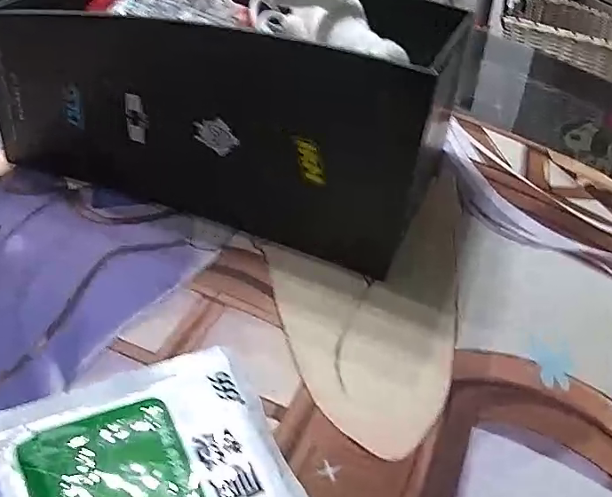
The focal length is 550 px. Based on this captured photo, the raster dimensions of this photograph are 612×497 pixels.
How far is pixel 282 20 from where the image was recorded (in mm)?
220

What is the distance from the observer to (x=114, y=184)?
0.206 m

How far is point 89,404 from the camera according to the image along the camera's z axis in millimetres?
124

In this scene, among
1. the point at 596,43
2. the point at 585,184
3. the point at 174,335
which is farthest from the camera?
the point at 596,43

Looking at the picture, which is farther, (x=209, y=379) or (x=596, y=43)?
(x=596, y=43)

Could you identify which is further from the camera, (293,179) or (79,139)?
(79,139)

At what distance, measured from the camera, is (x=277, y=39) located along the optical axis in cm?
14.8

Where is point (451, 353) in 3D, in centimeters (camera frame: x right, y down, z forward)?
(4.5, 3.0, 16.2)

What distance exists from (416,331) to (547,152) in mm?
191

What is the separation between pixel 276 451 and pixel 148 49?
129mm

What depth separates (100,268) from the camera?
0.563 feet

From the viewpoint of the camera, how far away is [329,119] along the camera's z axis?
0.157 metres

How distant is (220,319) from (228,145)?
57mm

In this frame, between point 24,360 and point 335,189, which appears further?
point 335,189

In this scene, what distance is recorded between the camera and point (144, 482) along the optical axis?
0.109 metres

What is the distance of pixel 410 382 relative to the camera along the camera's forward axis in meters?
0.151

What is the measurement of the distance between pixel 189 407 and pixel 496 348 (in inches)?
3.89

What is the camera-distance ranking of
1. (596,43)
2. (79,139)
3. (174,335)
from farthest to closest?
1. (596,43)
2. (79,139)
3. (174,335)

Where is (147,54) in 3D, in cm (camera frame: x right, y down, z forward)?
(-4.8, -6.5, 16.5)

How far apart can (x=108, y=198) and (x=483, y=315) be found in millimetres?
145

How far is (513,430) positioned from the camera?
14.2 cm

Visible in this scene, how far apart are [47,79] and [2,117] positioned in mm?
39

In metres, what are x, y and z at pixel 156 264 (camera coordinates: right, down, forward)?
(-0.049, 0.005, 0.176)
